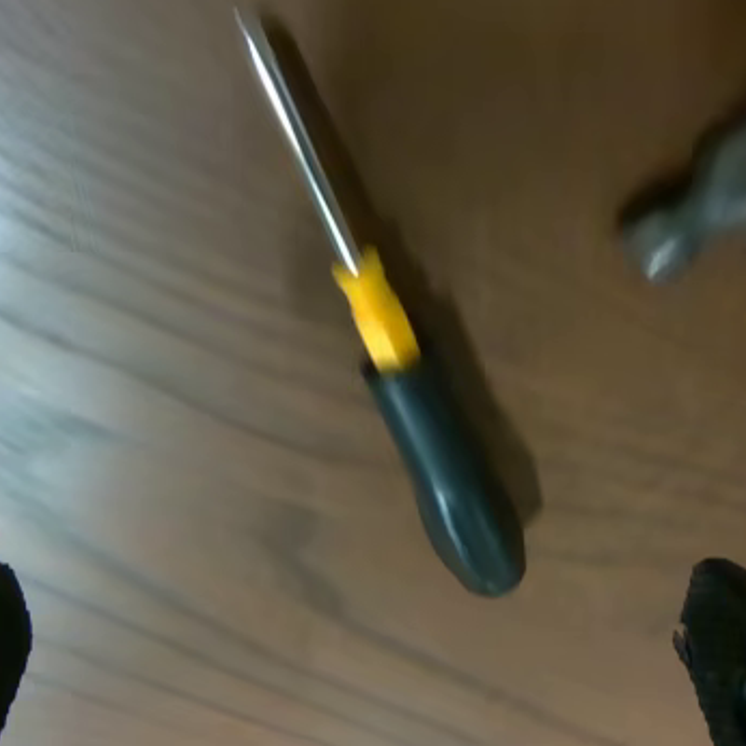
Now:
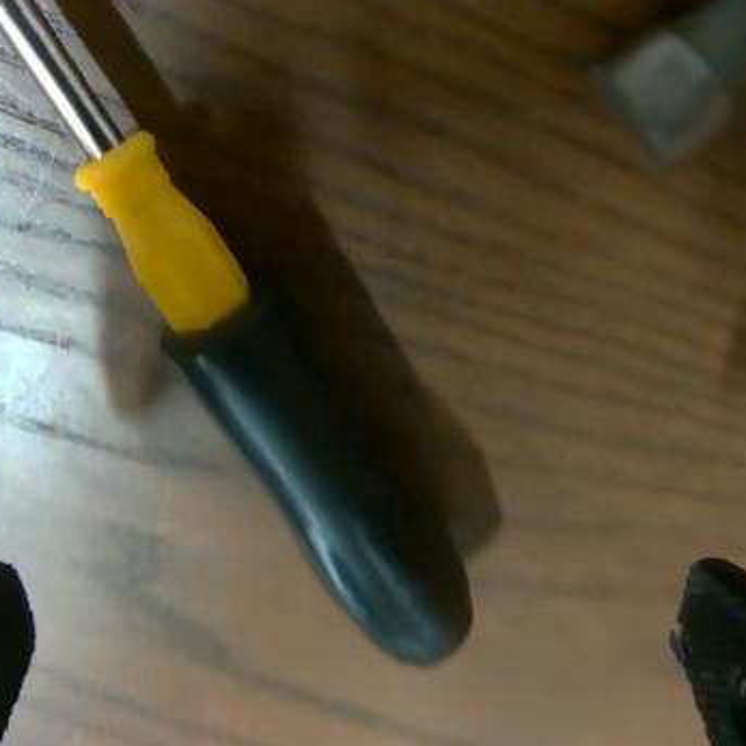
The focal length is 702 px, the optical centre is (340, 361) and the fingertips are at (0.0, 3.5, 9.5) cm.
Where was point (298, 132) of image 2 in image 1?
[450, 246]
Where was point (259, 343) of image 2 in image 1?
[425, 379]
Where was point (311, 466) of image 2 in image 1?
[444, 453]
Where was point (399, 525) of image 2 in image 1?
[491, 494]
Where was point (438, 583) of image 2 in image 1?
[512, 537]
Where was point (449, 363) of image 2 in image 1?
[519, 395]
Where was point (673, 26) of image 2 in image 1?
[659, 216]
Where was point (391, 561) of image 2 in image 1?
[487, 518]
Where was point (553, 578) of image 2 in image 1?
[574, 549]
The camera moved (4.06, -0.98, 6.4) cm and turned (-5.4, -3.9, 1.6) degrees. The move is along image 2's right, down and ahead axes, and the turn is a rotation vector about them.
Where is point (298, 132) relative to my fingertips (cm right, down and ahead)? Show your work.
Same point in image 1: (450, 246)
Lens distortion: small
Without the rotation = (450, 246) rotated by (5.4, 3.9, -1.6) degrees = (498, 171)
Parallax in x = 498 − 298 = 200 px
Pixels from centre = 498 − 340 = 158 px
Depth = (focal length × move right − pixels from centre × move ahead) / parallax = (702 × 4.06 − 158 × 6.4) / 200 = (2850.12 − 1011.2) / 200 = 1838.92 / 200 = 9.2 cm
Right of the camera = (x − centre x) × depth / focal length = (298 − 340) × 9.2 / 702 = -0.6 cm
Down from the camera = (y − centre y) × depth / focal length = (132 − 361) × 9.2 / 702 = -3.0 cm
Offset = (right, down, depth) − fingertips = (-0.6, -3.0, 9.2) − (0.0, 3.5, 9.5) = (-0.6, -6.5, -0.3) cm
Would the fingertips close on that exact spot? no
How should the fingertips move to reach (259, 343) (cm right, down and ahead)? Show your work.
Same point in image 1: (425, 379)
Lens distortion: small
Without the rotation = (425, 379) rotated by (5.4, 3.9, -1.6) degrees = (474, 309)
Parallax in x = 474 − 259 = 215 px
Pixels from centre = 474 − 340 = 134 px
Depth = (focal length × move right − pixels from centre × move ahead) / parallax = (702 × 4.06 − 134 × 6.4) / 215 = (2850.12 − 857.6) / 215 = 1992.52 / 215 = 9.3 cm
Right of the camera = (x − centre x) × depth / focal length = (259 − 340) × 9.3 / 702 = -1.1 cm
Down from the camera = (y − centre y) × depth / focal length = (343 − 361) × 9.3 / 702 = -0.2 cm
Offset = (right, down, depth) − fingertips = (-1.1, -0.2, 9.3) − (0.0, 3.5, 9.5) = (-1.1, -3.7, -0.2) cm
Would the fingertips close on that exact spot? no
